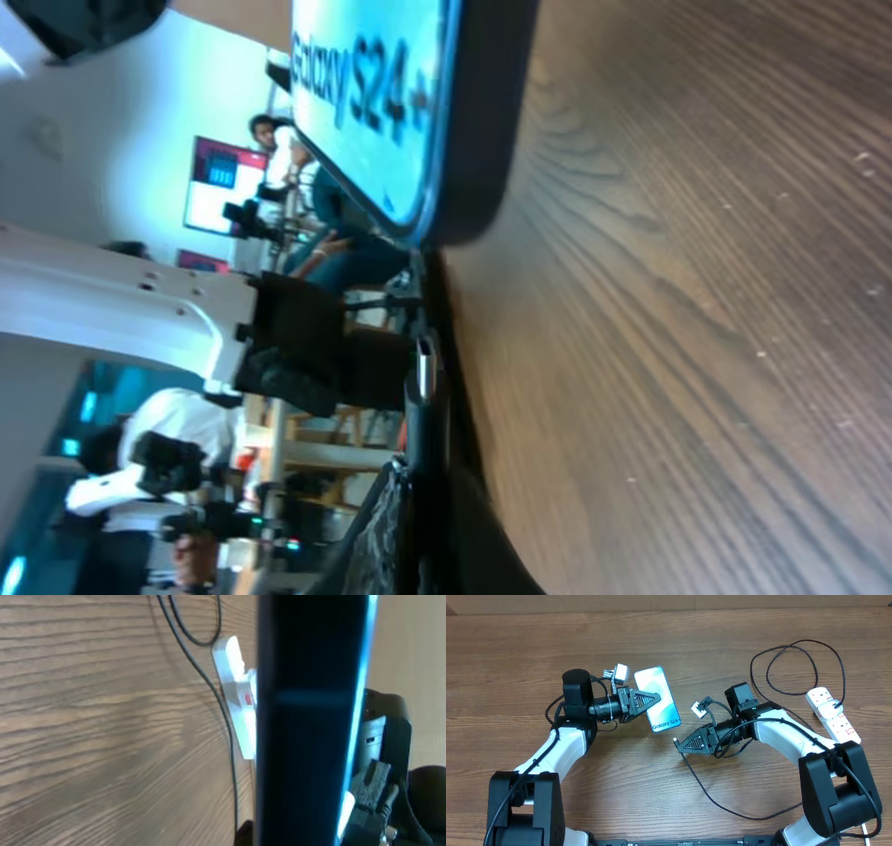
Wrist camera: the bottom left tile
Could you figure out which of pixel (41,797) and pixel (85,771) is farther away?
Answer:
Pixel (85,771).
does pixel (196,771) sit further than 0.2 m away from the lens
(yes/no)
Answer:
Yes.
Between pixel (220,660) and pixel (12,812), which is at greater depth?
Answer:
Pixel (220,660).
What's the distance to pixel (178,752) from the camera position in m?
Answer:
0.441 m.
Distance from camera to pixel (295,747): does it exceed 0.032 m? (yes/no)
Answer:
Yes.
